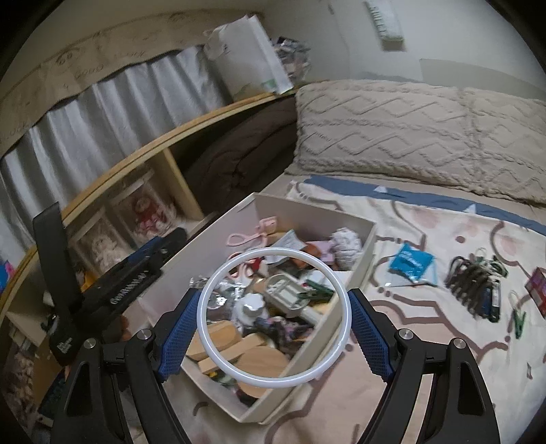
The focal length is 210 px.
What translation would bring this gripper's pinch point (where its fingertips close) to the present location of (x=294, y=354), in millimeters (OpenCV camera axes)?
(22, 101, 87)

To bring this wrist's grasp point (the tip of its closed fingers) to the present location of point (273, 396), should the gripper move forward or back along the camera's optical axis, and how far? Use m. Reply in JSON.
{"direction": "forward", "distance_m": 0.032}

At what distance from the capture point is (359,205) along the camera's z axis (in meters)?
0.47

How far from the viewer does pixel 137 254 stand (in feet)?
0.66

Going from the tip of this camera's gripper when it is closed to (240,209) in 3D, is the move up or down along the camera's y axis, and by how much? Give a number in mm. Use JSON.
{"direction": "up", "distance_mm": 87}

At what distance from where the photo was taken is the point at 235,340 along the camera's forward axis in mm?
242

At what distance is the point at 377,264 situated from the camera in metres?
0.36

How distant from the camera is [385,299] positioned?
0.30 meters

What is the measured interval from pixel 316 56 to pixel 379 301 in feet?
4.26

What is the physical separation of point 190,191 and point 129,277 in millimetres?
535

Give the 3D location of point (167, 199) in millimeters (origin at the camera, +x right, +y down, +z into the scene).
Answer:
(-339, -111, 600)

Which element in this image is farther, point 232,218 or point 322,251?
point 232,218

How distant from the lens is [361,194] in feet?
1.66

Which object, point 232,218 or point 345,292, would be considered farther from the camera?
point 232,218

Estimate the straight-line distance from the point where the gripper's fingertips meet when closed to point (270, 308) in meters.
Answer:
0.17

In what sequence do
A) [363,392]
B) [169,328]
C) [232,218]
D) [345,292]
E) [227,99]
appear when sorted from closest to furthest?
[169,328], [345,292], [363,392], [232,218], [227,99]

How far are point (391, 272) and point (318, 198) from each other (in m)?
0.27

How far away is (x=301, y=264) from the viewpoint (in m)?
0.31

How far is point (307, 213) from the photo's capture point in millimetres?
369

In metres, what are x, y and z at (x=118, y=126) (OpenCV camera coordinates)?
(-0.606, -0.422, 0.567)

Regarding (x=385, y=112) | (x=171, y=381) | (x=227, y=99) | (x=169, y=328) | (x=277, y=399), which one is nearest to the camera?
(x=169, y=328)

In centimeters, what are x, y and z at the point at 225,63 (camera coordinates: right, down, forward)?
(-20.6, -71.9, 65.1)

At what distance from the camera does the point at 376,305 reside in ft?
0.98

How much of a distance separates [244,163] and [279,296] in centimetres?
44.1

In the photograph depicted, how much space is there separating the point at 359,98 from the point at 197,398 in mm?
887

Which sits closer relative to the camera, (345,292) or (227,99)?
(345,292)

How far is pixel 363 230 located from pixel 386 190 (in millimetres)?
279
